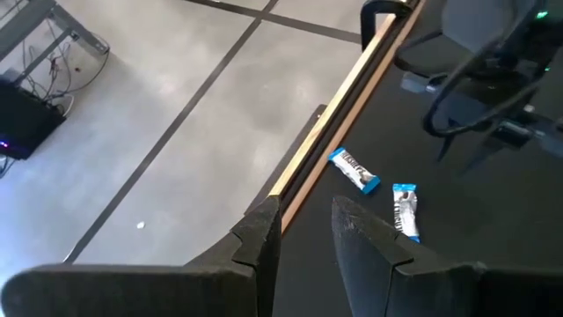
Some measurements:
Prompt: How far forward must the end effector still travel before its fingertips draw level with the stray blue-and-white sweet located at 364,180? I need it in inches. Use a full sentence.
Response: The along-axis distance from the fingertips to the stray blue-and-white sweet located at 364,180 works out to 12.4 in.

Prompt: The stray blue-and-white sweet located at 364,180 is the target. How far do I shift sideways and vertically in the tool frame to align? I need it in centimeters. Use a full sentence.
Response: To line the gripper up with the stray blue-and-white sweet located at 364,180 in its own frame, it should move 11.7 cm right and 12.6 cm down.

